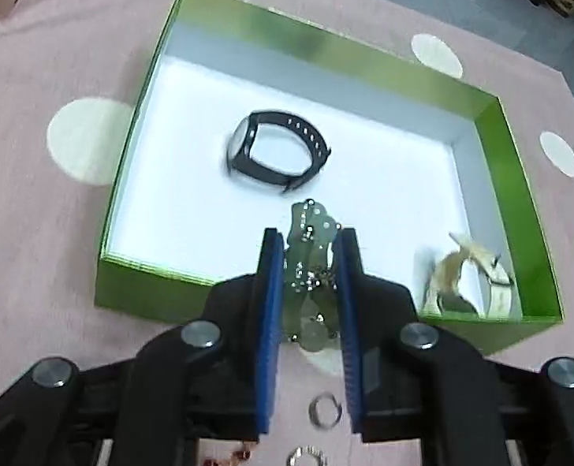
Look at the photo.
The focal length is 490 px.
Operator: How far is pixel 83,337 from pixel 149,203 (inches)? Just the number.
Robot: 3.7
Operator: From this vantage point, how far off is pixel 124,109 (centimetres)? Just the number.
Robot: 31.3
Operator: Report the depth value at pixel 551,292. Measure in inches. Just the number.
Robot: 11.4
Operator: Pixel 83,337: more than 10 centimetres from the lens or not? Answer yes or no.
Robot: Yes
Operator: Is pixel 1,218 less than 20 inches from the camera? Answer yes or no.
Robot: Yes
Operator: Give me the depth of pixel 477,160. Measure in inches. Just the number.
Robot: 15.3
